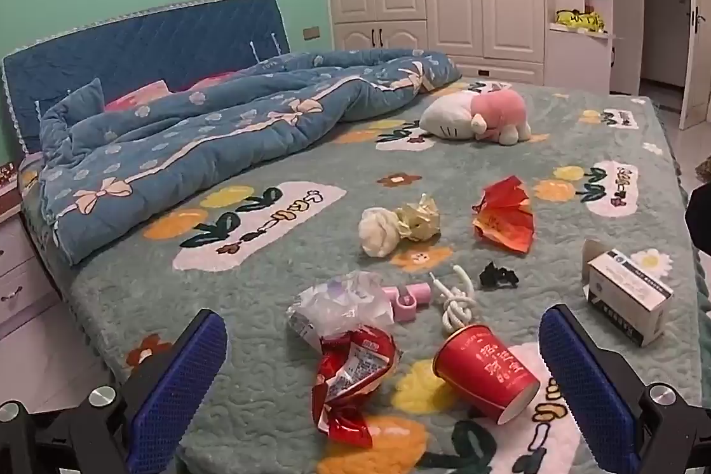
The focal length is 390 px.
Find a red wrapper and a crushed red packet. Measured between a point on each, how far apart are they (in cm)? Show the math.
Red wrapper: at (355, 362), depth ≈ 33.1 cm
Crushed red packet: at (503, 218), depth ≈ 53.9 cm
Gap in the image plane ≈ 23.3 cm
Depth gap = 53.9 − 33.1 = 20.8 cm
Straight-line distance = √(gap in the image plane² + depth gap²) = √(23.3² + 20.8²) = 31.2 cm
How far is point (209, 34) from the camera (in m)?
1.887
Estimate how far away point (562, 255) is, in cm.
49.6
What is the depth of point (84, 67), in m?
1.350
